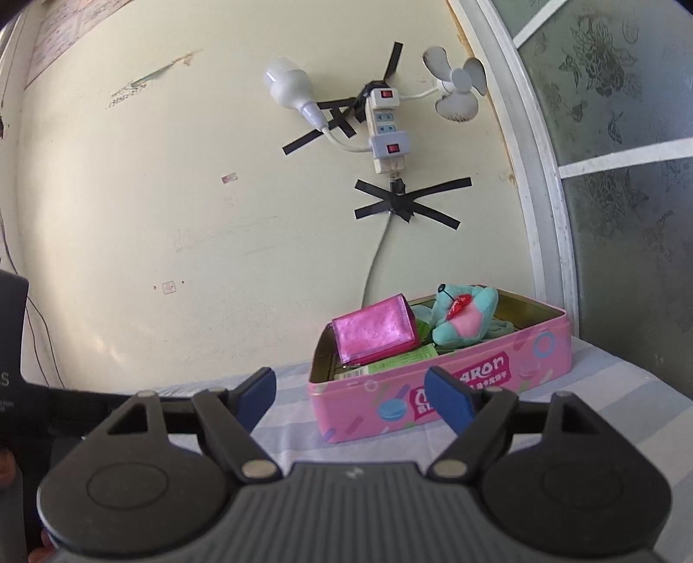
A person stands opposite the camera, facing it. Is 'reach right from the bulb' the right advice for getting the red heart?
no
With pixel rows counted downward from the top edge, which has the larger row number, the red heart or the taped power strip?
the red heart
Which edge of the image, left or right, should be trimmed inward to remove the red heart while keeping the bulb?
right
